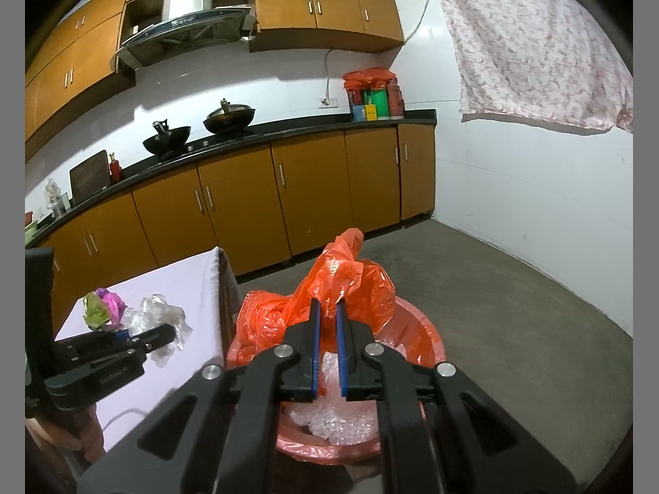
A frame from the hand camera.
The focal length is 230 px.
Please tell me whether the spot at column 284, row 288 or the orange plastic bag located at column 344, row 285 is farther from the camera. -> spot at column 284, row 288
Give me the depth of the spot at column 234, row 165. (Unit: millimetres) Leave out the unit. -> 1020
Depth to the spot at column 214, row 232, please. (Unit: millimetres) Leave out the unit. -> 1103
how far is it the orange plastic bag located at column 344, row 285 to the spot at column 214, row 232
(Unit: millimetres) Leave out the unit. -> 1148
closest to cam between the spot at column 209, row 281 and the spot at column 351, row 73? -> spot at column 209, row 281
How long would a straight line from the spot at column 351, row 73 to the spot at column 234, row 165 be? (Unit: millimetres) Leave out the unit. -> 1272
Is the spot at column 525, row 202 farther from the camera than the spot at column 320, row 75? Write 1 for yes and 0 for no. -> 0
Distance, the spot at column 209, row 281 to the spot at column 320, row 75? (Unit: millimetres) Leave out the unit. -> 1767
